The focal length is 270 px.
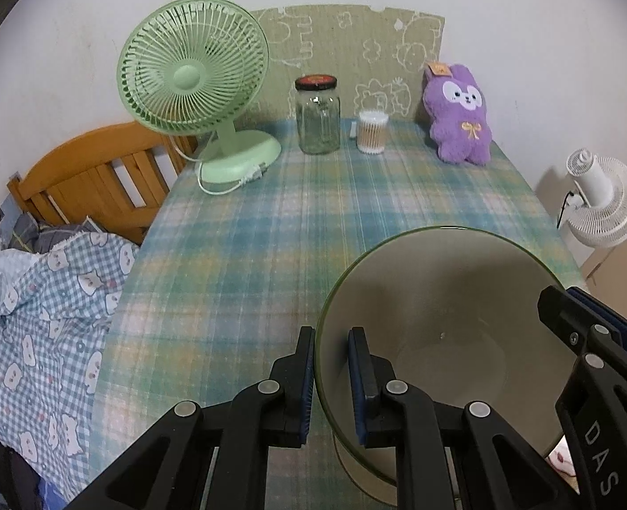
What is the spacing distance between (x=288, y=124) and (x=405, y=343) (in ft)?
1.796

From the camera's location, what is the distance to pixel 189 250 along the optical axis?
0.359 m

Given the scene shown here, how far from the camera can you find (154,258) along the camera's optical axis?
35.4cm

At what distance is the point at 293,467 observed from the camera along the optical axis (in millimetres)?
190

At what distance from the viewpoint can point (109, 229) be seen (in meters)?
0.776

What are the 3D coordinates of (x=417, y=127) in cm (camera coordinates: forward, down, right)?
(53.5, -28.9, 22.8)

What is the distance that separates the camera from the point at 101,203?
686 mm

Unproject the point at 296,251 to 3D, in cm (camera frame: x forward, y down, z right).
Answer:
(34.3, -0.4, -2.1)

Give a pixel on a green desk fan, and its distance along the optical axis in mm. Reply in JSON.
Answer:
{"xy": [194, 73], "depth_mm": 260}

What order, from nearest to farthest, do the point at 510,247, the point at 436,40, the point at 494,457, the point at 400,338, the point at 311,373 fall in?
the point at 494,457 → the point at 311,373 → the point at 510,247 → the point at 400,338 → the point at 436,40

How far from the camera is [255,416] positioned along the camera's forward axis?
6.3 cm

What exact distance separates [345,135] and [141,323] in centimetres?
49.9

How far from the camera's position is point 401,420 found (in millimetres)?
62

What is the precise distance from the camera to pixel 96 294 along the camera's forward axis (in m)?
0.569

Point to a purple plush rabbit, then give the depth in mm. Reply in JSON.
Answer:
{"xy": [460, 118], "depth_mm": 407}

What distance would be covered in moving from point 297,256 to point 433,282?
216 mm

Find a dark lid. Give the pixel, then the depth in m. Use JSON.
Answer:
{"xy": [316, 85], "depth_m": 0.378}

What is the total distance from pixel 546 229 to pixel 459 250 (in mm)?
388

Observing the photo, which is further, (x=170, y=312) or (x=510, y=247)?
(x=170, y=312)
